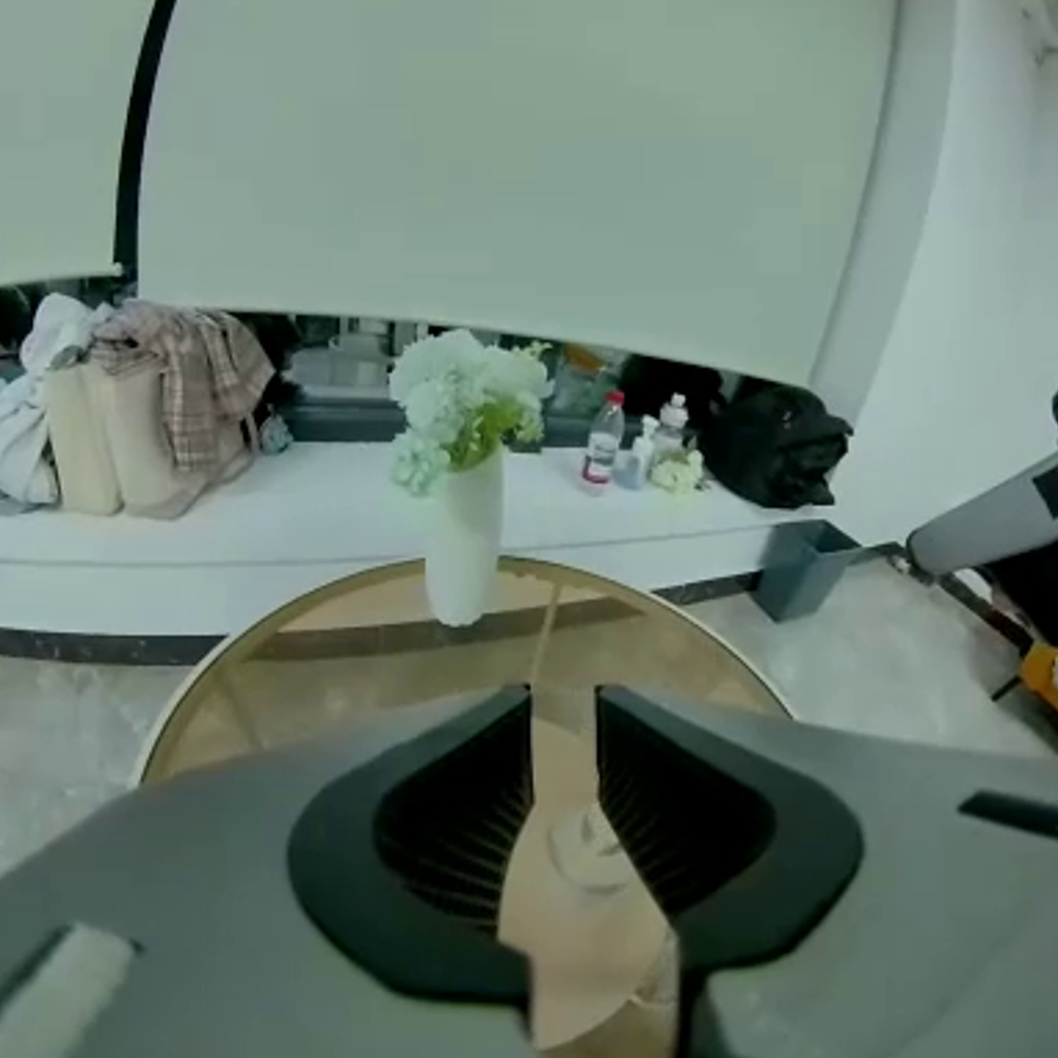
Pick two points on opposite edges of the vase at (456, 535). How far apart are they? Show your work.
True size ≈ 6.7 cm
Edge pixels: (429, 534), (501, 538)
Size in pixels = √((501 − 429)² + (538 − 534)²) = 72 px
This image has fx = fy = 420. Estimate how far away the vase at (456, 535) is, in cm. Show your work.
Depth = focal length × true size ÷ size in pixels = 420 × 6.7 ÷ 72 = 39.1 cm
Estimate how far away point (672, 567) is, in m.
1.053
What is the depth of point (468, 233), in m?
0.685
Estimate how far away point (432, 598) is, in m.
0.407
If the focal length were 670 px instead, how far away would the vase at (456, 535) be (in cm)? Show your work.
Depth = focal length × true size ÷ size in pixels = 670 × 6.7 ÷ 72 = 62.3 cm
